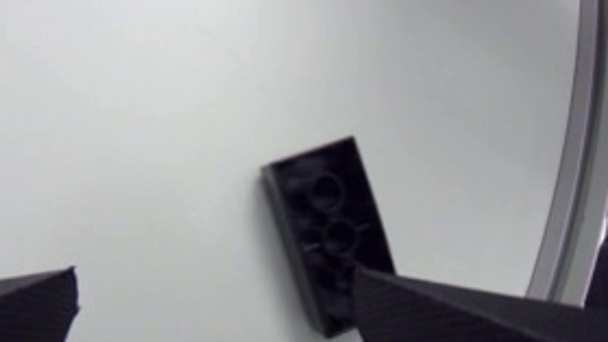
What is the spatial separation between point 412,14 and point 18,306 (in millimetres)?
189

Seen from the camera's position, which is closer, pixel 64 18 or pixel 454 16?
pixel 64 18

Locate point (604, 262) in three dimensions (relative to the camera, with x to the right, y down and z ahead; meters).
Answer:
(0.129, 0.039, 0.180)

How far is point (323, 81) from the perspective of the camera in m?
0.19

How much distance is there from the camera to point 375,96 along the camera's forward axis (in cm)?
19.9

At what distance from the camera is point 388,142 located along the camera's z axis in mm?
199

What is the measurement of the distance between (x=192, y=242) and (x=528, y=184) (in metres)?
0.16

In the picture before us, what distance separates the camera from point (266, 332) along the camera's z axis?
0.588 feet

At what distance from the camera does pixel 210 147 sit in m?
0.18

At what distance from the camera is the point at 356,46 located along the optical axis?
0.648ft

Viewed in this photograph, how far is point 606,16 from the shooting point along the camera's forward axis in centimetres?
22.2

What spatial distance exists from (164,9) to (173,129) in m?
0.05

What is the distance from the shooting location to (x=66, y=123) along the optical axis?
163 millimetres

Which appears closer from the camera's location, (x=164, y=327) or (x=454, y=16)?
(x=164, y=327)

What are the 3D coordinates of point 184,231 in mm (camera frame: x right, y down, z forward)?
(-43, 22, 173)

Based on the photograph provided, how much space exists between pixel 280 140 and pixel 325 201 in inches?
1.22

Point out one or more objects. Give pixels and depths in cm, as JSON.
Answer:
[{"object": "long black brick", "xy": [327, 229], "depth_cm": 16.9}]
